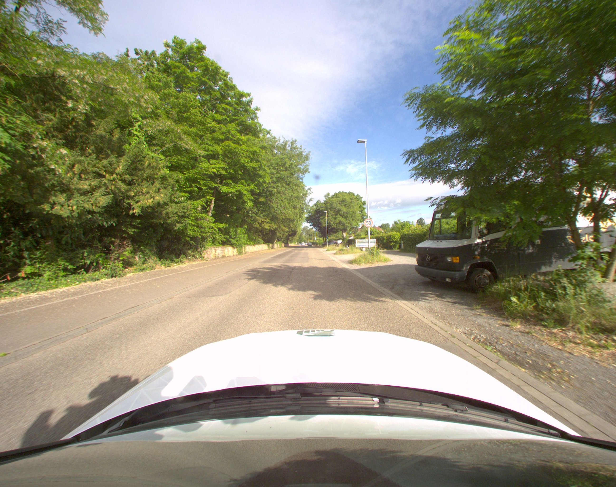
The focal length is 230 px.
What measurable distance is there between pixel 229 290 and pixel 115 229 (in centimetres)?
864

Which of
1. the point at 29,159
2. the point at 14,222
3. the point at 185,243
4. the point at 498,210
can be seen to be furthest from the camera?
the point at 185,243

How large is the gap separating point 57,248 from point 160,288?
5.36m

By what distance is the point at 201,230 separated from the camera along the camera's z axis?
19.5 metres

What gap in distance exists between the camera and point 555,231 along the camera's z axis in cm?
589

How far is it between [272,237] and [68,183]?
50560 millimetres

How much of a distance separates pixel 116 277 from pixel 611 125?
40.2 ft

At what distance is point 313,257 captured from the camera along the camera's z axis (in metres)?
20.1

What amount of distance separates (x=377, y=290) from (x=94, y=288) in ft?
26.2

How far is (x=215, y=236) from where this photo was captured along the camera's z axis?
76.9 feet

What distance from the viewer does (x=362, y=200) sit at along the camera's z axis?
64705 mm

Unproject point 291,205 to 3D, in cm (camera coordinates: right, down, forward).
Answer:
(-409, -698, 4421)

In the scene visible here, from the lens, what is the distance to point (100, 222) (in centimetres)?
1101

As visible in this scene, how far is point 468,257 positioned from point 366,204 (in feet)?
196

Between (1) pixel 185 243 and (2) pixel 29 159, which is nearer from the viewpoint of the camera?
(2) pixel 29 159

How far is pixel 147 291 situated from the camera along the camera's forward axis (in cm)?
608

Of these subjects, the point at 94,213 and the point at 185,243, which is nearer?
the point at 94,213

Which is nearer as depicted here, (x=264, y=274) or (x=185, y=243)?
(x=264, y=274)

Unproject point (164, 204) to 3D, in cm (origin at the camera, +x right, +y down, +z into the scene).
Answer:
(-696, -175, 1086)

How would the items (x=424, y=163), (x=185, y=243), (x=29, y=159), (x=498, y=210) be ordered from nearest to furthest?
(x=498, y=210)
(x=424, y=163)
(x=29, y=159)
(x=185, y=243)

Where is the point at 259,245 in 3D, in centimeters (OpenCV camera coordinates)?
(-949, 62, 4159)

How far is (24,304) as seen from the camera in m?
4.75

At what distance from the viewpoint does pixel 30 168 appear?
21.1 feet
